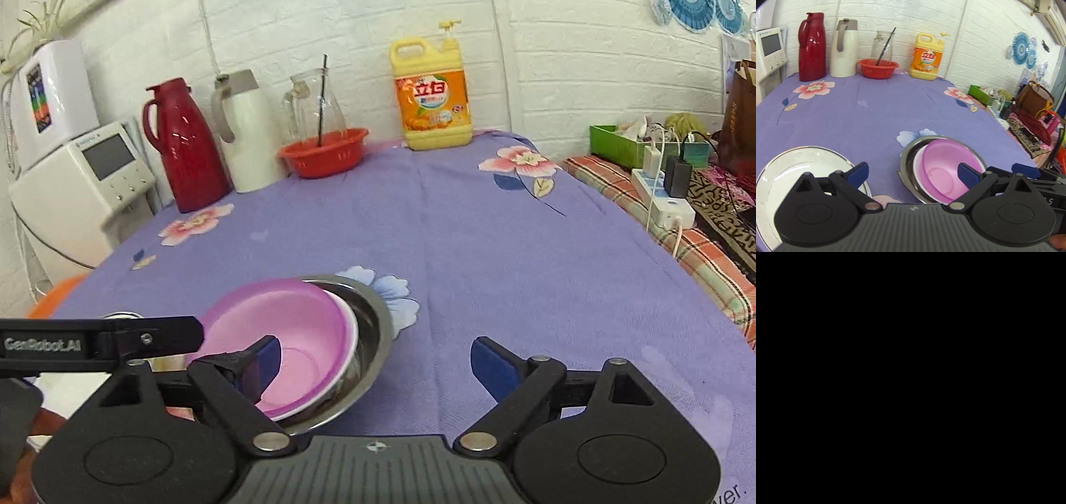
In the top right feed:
In this picture, how far from the camera is the white bowl at (917,171) (mm)?
176 millimeters
Give the depth of the steel bowl at (909,155) relative to the camera. (in mm)
208 millimeters
Measure how far the red basket at (878,68) and the white thermos at (844,48) are from each other. (in mm)
169 millimeters
How far apart, point to point, are point (1000,39) and point (960,53) (mm)?
380 millimeters
